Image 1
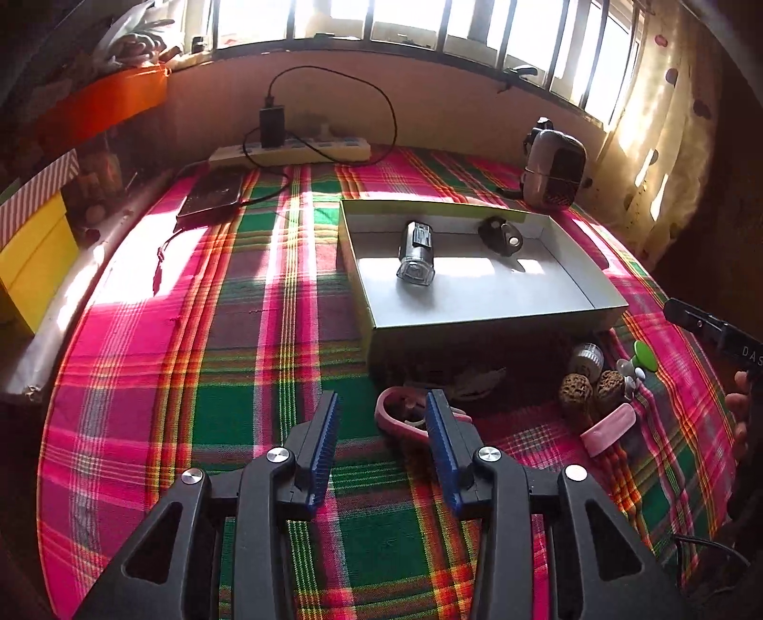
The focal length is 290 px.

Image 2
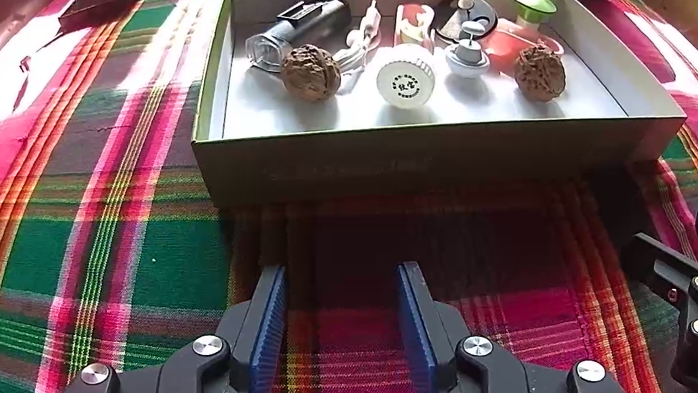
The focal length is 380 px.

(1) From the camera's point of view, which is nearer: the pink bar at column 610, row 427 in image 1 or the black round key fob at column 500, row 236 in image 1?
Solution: The pink bar.
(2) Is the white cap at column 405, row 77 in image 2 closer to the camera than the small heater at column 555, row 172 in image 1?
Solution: Yes.
